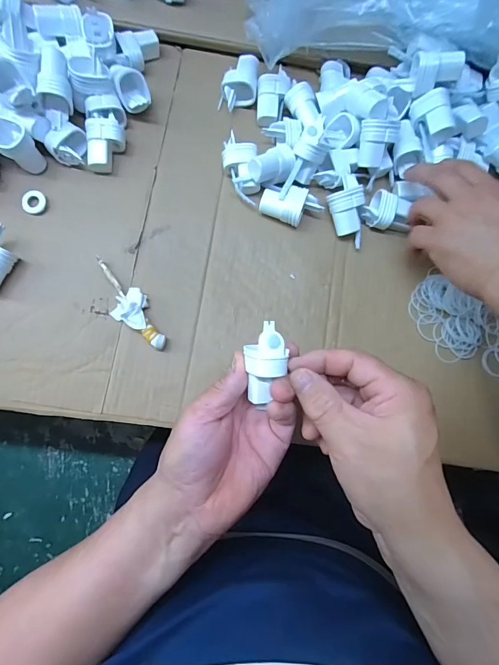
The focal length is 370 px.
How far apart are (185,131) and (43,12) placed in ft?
0.552

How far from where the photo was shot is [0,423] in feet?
3.264

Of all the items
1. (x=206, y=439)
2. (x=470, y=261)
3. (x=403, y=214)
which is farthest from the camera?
(x=403, y=214)

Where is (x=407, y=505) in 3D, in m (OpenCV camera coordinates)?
(0.091, 0.099, 0.212)

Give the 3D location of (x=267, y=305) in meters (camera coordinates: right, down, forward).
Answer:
(0.018, -0.027, 0.375)

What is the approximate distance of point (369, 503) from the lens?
0.220 metres

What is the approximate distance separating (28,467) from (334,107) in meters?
1.084

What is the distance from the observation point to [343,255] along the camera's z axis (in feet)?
1.285

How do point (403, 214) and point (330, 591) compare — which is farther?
point (403, 214)

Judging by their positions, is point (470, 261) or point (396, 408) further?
point (470, 261)

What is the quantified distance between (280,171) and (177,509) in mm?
315

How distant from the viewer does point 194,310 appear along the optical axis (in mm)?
369

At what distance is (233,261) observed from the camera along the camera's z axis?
0.381m

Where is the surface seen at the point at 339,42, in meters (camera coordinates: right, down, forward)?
(0.092, -0.296, 0.376)

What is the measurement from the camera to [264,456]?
280 mm

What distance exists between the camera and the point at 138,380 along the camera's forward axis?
35.1cm

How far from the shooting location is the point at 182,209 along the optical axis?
0.384 metres

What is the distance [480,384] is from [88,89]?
1.617 feet

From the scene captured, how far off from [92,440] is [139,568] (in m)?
0.831

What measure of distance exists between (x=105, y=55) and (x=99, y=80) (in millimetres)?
31

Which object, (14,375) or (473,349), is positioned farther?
(473,349)

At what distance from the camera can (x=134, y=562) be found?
0.272 m

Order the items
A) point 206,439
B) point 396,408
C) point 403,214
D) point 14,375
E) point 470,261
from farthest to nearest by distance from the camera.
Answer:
1. point 403,214
2. point 14,375
3. point 470,261
4. point 206,439
5. point 396,408
